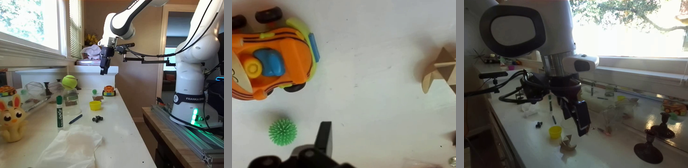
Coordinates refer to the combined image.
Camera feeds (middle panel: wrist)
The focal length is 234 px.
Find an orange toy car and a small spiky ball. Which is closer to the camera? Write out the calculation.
Orange toy car: pixel (263, 63), depth ≈ 25.3 cm
Small spiky ball: pixel (283, 132), depth ≈ 32.3 cm
Comparison: 25.3 < 32.3
Closer to the camera: orange toy car
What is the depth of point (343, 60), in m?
0.302
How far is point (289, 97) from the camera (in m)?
0.325
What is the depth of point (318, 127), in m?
0.350
